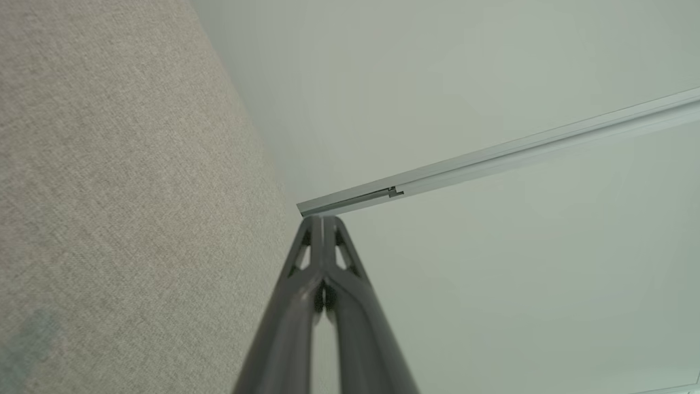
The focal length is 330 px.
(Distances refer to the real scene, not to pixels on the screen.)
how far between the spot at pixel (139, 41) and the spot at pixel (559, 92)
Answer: Approx. 63.3 centimeters.
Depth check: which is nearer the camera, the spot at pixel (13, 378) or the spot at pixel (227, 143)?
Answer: The spot at pixel (13, 378).
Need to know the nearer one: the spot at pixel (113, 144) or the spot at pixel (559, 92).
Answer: The spot at pixel (113, 144).
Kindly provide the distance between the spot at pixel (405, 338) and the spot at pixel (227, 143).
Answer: Approx. 86.4 centimeters.
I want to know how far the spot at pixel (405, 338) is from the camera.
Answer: Approx. 97.4 centimeters.
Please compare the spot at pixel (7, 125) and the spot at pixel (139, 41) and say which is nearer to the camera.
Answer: The spot at pixel (7, 125).
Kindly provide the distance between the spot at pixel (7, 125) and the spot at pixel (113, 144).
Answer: Approx. 4.8 centimeters.
